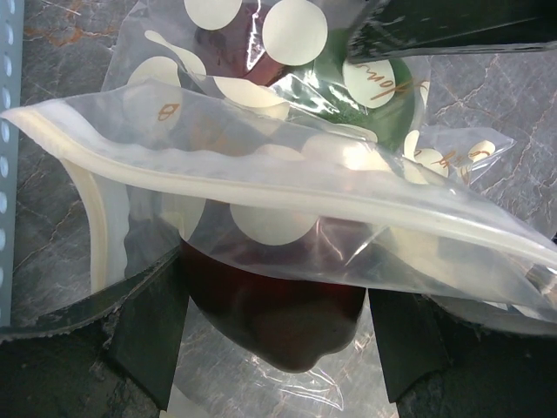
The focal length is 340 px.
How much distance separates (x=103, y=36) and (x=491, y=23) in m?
0.18

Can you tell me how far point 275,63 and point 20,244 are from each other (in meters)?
0.14

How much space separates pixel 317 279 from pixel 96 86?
0.506 ft

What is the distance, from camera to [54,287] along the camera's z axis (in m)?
0.15

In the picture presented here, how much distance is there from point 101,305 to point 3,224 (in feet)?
0.28

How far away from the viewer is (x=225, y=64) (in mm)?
150

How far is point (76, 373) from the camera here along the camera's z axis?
0.06 meters

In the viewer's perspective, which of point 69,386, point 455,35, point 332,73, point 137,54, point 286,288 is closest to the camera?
point 69,386

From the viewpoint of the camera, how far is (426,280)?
0.10 m

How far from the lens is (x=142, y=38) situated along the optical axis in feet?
0.60

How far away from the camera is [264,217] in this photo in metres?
0.10

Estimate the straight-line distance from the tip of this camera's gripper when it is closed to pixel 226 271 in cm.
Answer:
4.2

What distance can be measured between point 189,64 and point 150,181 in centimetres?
7.9

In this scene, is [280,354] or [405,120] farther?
[405,120]

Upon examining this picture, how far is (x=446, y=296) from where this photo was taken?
0.295 ft

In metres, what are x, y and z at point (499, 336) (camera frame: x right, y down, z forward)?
(0.037, 0.022, 0.057)

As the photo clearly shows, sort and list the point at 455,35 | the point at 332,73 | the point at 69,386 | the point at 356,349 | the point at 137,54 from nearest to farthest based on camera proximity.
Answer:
the point at 69,386 → the point at 455,35 → the point at 332,73 → the point at 137,54 → the point at 356,349

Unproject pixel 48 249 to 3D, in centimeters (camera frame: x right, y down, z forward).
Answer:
(-10.9, 1.9, 15.6)

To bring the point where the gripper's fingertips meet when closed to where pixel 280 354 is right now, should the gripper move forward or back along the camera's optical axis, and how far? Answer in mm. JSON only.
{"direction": "back", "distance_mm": 34}

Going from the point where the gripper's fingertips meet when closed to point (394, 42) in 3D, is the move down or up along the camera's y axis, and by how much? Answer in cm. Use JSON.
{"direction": "up", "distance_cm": 8.7}

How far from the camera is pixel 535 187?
0.28m

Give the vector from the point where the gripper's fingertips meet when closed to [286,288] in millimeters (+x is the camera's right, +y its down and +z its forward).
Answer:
(3, 6, -42)

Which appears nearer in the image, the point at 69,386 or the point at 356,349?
the point at 69,386

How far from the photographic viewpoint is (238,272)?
0.356 feet

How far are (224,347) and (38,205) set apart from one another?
0.370ft

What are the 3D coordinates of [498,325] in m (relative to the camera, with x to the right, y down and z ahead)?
(0.041, 0.022, 0.064)

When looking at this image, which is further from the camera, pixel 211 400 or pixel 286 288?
pixel 211 400
